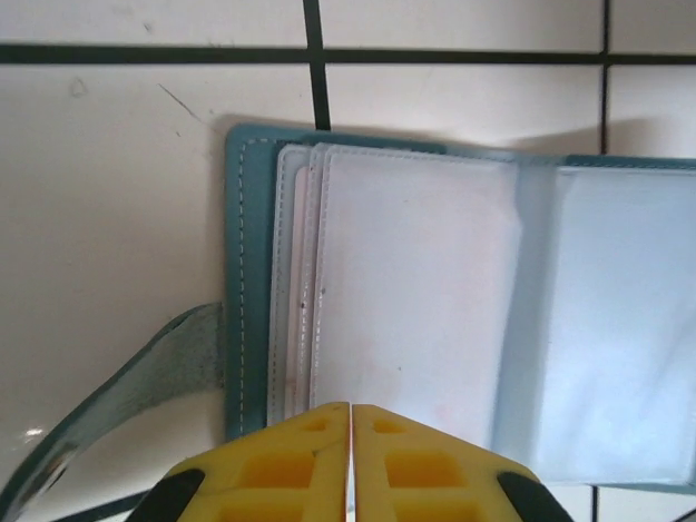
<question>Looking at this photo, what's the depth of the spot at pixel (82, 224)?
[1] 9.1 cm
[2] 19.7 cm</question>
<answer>[1]</answer>
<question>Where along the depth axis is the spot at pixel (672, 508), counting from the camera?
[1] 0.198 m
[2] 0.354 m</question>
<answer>[1]</answer>
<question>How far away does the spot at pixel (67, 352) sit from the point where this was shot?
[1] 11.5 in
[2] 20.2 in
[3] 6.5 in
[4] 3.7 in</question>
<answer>[4]</answer>
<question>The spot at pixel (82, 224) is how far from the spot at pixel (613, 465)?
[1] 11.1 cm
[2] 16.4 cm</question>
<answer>[2]</answer>
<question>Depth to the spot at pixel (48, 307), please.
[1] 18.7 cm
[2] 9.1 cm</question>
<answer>[2]</answer>
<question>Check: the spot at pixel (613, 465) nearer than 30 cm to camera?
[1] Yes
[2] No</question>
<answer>[1]</answer>
